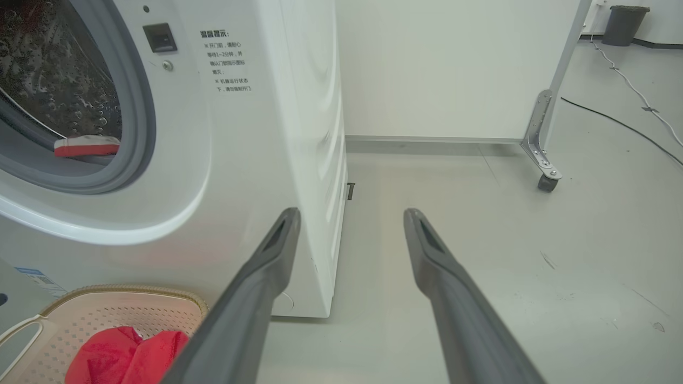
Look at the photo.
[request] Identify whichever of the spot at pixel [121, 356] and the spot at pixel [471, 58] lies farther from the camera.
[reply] the spot at pixel [471, 58]
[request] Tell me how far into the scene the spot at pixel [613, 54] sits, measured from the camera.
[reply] 172.5 centimetres
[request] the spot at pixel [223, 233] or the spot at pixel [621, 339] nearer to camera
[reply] the spot at pixel [223, 233]
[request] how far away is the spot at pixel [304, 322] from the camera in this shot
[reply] 47.0 centimetres
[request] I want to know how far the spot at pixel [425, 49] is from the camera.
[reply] 66.3 centimetres
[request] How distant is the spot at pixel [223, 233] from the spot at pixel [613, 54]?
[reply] 263.6 centimetres
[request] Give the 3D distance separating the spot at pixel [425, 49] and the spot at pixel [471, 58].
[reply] 11.6 centimetres
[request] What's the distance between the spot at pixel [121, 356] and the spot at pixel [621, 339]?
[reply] 79.1 centimetres
